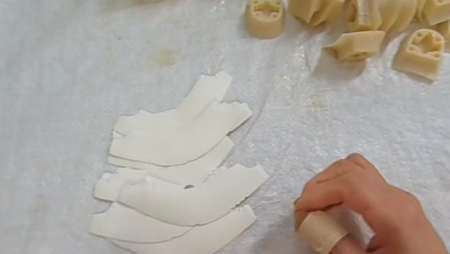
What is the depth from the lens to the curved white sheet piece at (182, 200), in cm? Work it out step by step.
Edge pixels: (118, 200), (267, 179)
True size parallel to the image plane: about 12.2 cm
Size in the image = sqrt((267 - 118)^2 + (200 - 179)^2) = 150 px
Focal length: about 360 px
Depth = focal length * true size / size in the image = 360 * 12.2 / 150 = 29.3 cm
